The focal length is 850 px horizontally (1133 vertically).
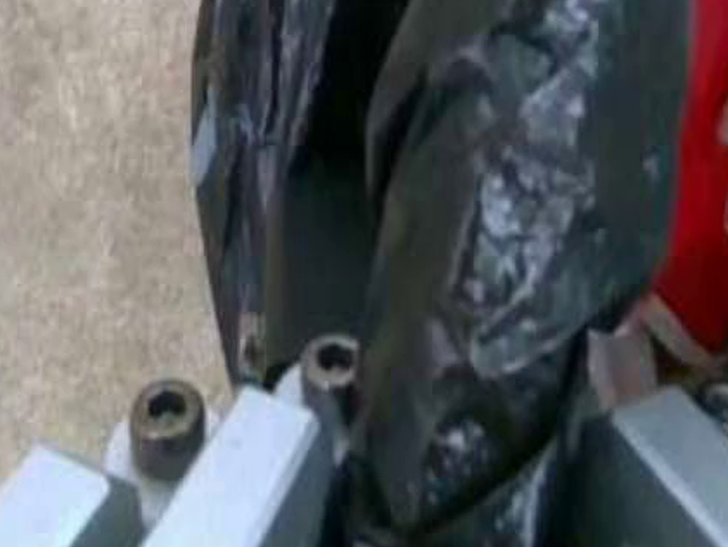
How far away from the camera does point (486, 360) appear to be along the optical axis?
0.269 feet

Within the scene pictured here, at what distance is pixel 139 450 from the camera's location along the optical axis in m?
0.093

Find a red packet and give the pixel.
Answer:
(709, 198)

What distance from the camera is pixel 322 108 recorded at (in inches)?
4.52

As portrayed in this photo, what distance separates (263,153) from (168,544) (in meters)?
0.056

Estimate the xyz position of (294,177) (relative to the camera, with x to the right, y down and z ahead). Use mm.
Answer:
(-10, -10, 117)

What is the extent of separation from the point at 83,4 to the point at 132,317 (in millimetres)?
116

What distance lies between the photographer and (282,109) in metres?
0.117

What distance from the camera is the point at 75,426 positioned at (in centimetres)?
39.2

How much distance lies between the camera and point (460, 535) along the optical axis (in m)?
0.086

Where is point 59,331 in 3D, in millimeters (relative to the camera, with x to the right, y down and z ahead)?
(-142, 20, 387)

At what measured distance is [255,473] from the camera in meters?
0.083

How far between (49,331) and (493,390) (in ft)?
1.118

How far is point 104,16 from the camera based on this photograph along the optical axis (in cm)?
39.8
